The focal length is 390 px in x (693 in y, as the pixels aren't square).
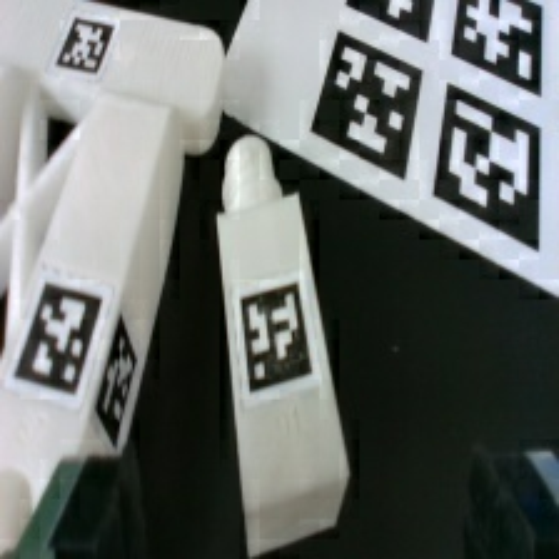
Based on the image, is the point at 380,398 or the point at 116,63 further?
the point at 116,63

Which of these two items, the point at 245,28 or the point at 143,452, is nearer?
the point at 143,452

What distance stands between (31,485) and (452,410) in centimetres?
14.2

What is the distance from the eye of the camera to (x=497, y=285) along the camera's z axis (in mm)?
172

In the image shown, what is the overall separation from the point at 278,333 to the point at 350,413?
40mm

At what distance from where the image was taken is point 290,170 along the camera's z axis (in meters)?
0.189

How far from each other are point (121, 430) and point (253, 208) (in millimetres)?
64

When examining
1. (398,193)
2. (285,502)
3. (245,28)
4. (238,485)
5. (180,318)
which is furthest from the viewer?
(245,28)

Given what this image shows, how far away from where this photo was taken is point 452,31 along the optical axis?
0.228 meters

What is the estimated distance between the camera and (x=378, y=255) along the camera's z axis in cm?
17.5

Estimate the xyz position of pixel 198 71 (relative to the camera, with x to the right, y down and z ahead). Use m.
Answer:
(-0.038, -0.052, 0.177)

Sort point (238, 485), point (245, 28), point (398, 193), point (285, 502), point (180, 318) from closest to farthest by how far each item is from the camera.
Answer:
1. point (285, 502)
2. point (238, 485)
3. point (180, 318)
4. point (398, 193)
5. point (245, 28)

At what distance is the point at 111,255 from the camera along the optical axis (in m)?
0.135

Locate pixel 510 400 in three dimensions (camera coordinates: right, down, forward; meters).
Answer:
(0.089, 0.028, 0.155)

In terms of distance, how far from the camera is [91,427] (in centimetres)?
11.9

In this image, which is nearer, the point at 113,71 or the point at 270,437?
the point at 270,437

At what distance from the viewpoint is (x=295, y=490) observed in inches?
4.37

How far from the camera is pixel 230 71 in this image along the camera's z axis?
0.690ft

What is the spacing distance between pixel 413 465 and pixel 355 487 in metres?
0.022

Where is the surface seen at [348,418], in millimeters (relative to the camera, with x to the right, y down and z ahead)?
(25, 31, 150)

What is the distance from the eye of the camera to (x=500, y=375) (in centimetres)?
15.8

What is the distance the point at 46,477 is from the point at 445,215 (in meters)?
0.166

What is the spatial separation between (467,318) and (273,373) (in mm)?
92
